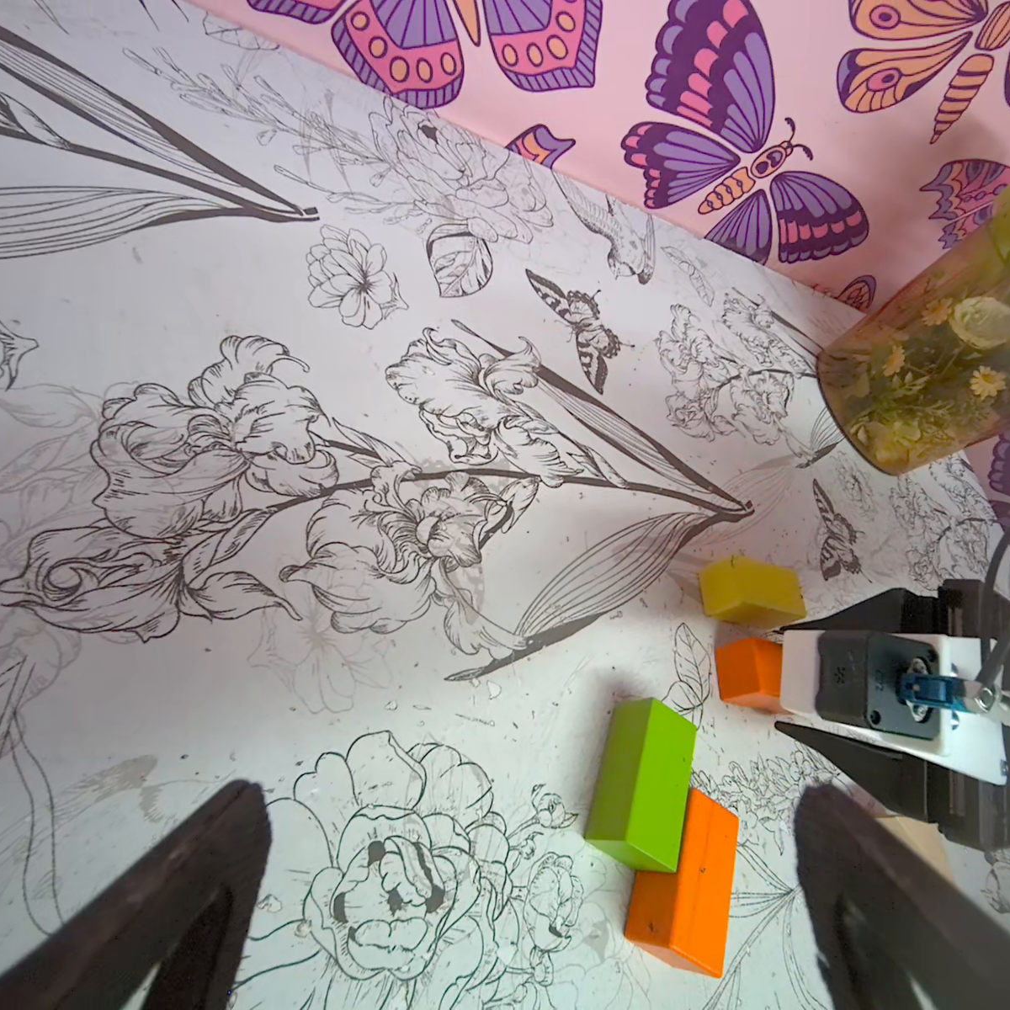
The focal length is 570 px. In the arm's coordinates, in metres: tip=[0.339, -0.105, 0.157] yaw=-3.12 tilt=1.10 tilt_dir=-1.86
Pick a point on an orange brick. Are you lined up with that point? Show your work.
Orange brick: at (677, 927)
Where the gripper would land if lowered vertically: (329, 842)
Gap right in the image ≈ 0.135 m
Gap up in the image ≈ -0.028 m
Image right, in the arm's axes = (cos(yaw), sin(yaw)) = (cos(-3.12), sin(-3.12)) = (-1.000, -0.022)
Image up, in the arm's axes = (-sin(yaw), cos(yaw)) = (0.022, -1.000)
Move = gap right × image right + gap up × image up = 0.135 × (-1.000, -0.022) + (-0.028) × (0.022, -1.000) = (-0.136, 0.025) m
New position = tip + move = (0.339, -0.105) + (-0.136, 0.025) = (0.203, -0.080) m
Length of the move = √((-0.136)² + 0.025²) = 0.138 m
Lined up (within 0.02 m)? 0.138 ≥ 0.02, so no
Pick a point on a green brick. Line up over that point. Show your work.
Green brick: at (643, 784)
Where the gripper would land if lowered vertically: (329, 842)
Gap right in the image ≈ 0.123 m
Gap up in the image ≈ 0.020 m
Image right, in the arm's axes = (cos(yaw), sin(yaw)) = (cos(-3.12), sin(-3.12)) = (-1.000, -0.022)
Image up, in the arm's axes = (-sin(yaw), cos(yaw)) = (0.022, -1.000)
Move = gap right × image right + gap up × image up = 0.123 × (-1.000, -0.022) + 0.020 × (0.022, -1.000) = (-0.123, -0.023) m
New position = tip + move = (0.339, -0.105) + (-0.123, -0.023) = (0.216, -0.128) m
Length of the move = √((-0.123)² + (-0.023)²) = 0.125 m
Lined up already (within 0.02 m)? 0.125 ≥ 0.02, so no
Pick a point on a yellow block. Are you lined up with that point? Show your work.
Yellow block: at (750, 591)
Where the gripper would land if lowered vertically: (329, 842)
Gap right in the image ≈ 0.215 m
Gap up in the image ≈ 0.122 m
Image right, in the arm's axes = (cos(yaw), sin(yaw)) = (cos(-3.12), sin(-3.12)) = (-1.000, -0.022)
Image up, in the arm's axes = (-sin(yaw), cos(yaw)) = (0.022, -1.000)
Move = gap right × image right + gap up × image up = 0.215 × (-1.000, -0.022) + 0.122 × (0.022, -1.000) = (-0.212, -0.127) m
New position = tip + move = (0.339, -0.105) + (-0.212, -0.127) = (0.127, -0.232) m
Length of the move = √((-0.212)² + (-0.127)²) = 0.247 m
Lined up (within 0.02 m)? 0.247 ≥ 0.02, so no
